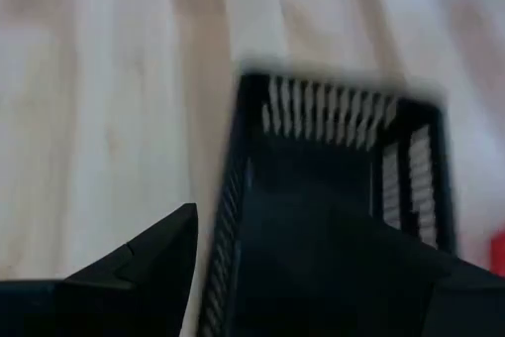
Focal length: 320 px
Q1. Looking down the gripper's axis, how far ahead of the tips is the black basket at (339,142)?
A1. 11.3 cm.

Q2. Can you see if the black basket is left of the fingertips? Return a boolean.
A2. False

